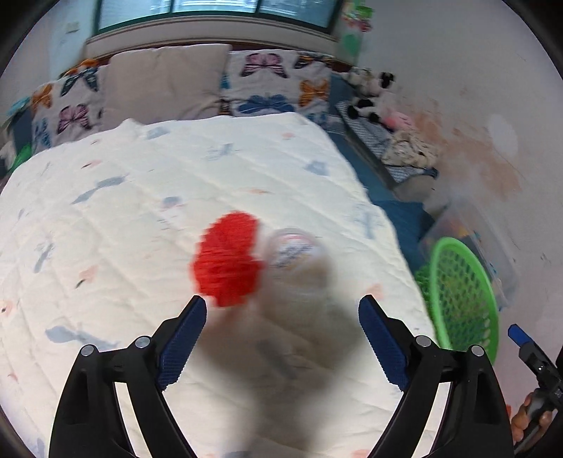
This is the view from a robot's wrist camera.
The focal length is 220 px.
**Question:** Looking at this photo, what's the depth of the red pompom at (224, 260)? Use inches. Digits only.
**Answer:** 5.9

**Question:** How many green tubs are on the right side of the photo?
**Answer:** One

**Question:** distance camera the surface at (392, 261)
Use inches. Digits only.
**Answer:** 10.1

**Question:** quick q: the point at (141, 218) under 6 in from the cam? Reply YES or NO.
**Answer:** NO

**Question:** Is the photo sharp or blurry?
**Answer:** Somewhat soft and blurry

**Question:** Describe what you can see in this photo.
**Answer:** Two roundish items, one red and fuzzy-looking and one pale, sit on a white surface printed with butterflies. Dark gripper fingers reach in from the bottom, and there are cushions and a window at the back. To the right are a green tub, a clear plastic container and some soft toys near a pale wall.

